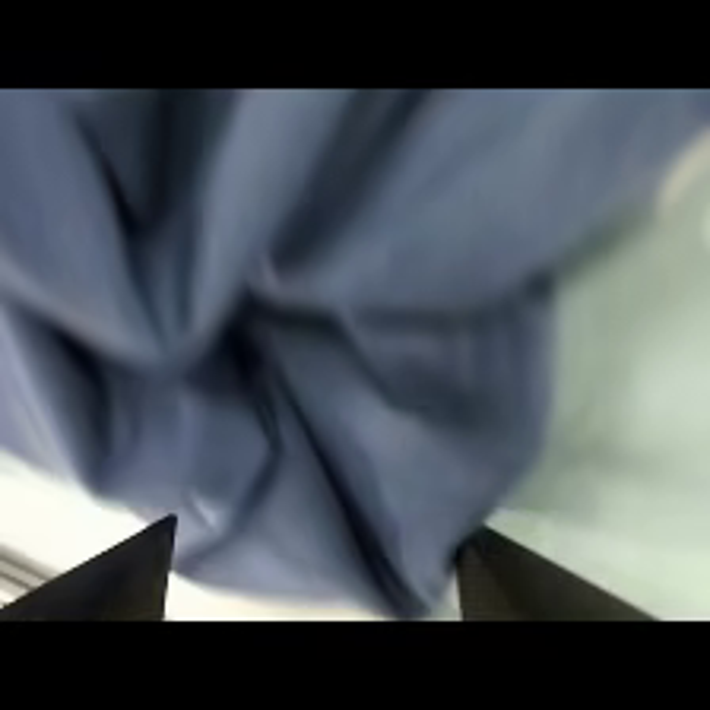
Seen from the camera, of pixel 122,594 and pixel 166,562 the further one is pixel 166,562.
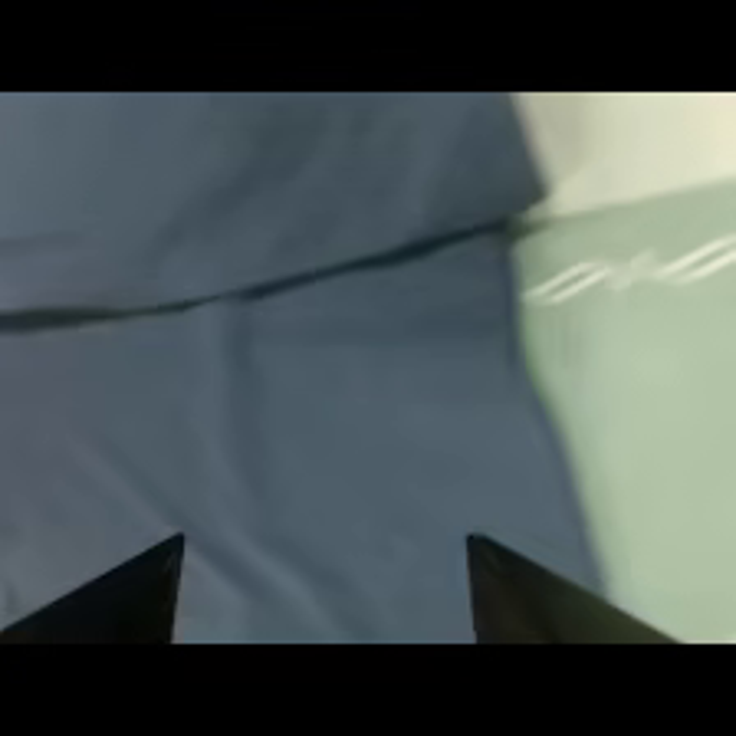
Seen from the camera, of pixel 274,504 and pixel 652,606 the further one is pixel 274,504.
